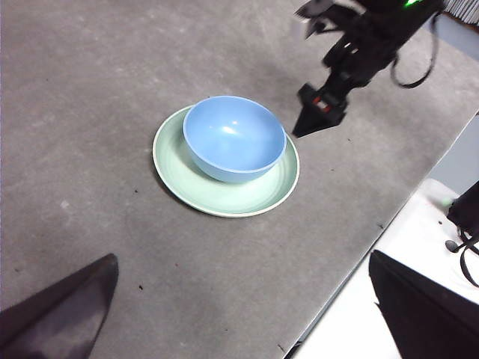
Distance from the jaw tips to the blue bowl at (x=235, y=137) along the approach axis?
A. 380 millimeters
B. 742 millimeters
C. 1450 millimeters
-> A.
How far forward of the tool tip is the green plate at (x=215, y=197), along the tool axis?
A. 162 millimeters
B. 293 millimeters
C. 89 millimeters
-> B.
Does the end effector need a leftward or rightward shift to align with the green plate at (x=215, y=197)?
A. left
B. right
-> A.
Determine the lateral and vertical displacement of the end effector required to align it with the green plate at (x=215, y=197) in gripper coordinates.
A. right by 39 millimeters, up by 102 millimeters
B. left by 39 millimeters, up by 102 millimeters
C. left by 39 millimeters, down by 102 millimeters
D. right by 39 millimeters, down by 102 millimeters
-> C.
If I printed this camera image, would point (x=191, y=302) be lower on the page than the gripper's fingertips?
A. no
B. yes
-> B.
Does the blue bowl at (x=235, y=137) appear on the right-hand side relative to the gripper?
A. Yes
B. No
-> B.
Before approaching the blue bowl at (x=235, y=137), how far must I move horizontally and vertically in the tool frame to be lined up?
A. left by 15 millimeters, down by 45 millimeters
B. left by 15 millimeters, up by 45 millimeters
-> A.
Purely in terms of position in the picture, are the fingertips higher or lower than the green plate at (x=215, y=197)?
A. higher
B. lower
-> B.
